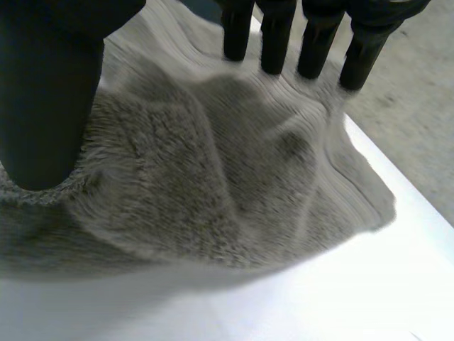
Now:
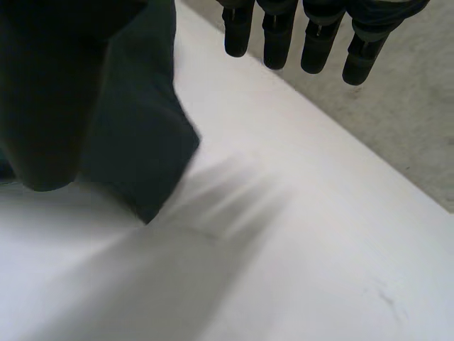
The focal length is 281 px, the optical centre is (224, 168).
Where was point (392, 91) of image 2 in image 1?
[430, 105]
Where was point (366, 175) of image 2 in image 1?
[392, 191]
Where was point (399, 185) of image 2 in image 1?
[423, 208]
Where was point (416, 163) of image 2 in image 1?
[443, 187]
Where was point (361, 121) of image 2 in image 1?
[389, 133]
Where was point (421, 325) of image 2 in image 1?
out of view
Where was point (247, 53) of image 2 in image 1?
hidden
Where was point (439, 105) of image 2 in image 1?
out of view
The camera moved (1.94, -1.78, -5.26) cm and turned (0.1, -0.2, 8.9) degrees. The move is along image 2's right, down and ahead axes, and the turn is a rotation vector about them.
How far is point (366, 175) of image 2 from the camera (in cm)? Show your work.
Same point in image 1: (392, 191)
Lens distortion: small
Without the rotation = (392, 191) rotated by (-0.1, 0.2, -8.9) degrees = (395, 165)
Disparity in x = 395 - 366 = 29 px
Pixels from centre = 395 - 224 = 171 px
Depth = (focal length * move right - pixels from centre * move ahead) / disparity = (281 * 1.94 - 171 * (-5.26)) / 29 = (545.14 - (-899.46)) / 29 = 1444.6 / 29 = 49.8 cm
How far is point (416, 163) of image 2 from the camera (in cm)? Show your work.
Same point in image 1: (443, 187)
Lens distortion: small
Without the rotation = (443, 187) rotated by (-0.1, 0.2, -8.9) degrees = (445, 153)
Disparity in x = 445 - 416 = 29 px
Pixels from centre = 445 - 224 = 221 px
Depth = (focal length * move right - pixels from centre * move ahead) / disparity = (281 * 1.94 - 221 * (-5.26)) / 29 = (545.14 - (-1162.46)) / 29 = 1707.6 / 29 = 58.9 cm
